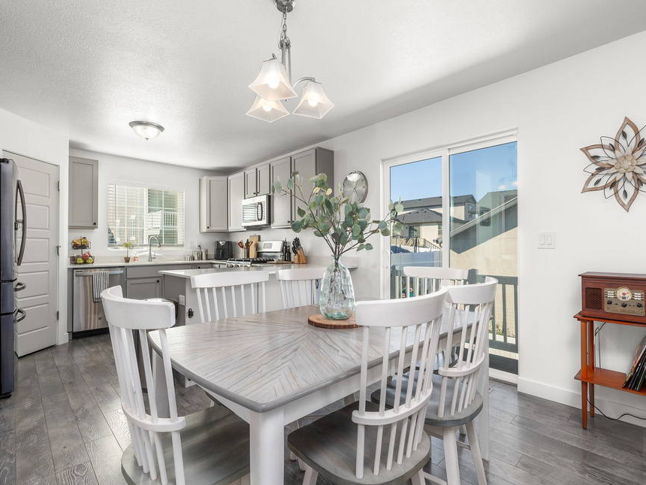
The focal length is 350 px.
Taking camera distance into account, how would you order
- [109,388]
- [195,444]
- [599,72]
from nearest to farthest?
1. [195,444]
2. [599,72]
3. [109,388]

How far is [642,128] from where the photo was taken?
6.96 ft

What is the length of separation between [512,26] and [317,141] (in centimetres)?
267

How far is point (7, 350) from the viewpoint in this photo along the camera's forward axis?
8.63ft

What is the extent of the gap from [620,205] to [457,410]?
1851 millimetres

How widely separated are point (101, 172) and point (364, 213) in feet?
15.6

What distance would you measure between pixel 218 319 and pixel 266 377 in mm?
908

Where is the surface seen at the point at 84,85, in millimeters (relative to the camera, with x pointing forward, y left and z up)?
(2901, 1926, 1272)

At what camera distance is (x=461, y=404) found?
1367mm

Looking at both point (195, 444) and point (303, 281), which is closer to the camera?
point (195, 444)

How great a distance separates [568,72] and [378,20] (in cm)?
147

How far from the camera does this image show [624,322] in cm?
198

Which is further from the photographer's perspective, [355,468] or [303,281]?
[303,281]

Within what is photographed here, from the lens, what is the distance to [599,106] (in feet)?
7.52

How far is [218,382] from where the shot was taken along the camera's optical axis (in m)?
1.00

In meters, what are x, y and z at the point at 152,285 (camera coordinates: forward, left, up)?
(4.88, 2.32, -0.58)

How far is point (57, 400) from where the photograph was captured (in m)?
2.62

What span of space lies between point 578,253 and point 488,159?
1.05 metres

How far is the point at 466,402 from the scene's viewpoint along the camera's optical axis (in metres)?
1.41

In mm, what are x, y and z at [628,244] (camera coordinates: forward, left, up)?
(2180, -1955, -14)

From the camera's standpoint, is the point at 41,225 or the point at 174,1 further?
the point at 41,225

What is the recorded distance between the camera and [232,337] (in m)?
1.46

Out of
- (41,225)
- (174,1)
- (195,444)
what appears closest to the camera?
(195,444)
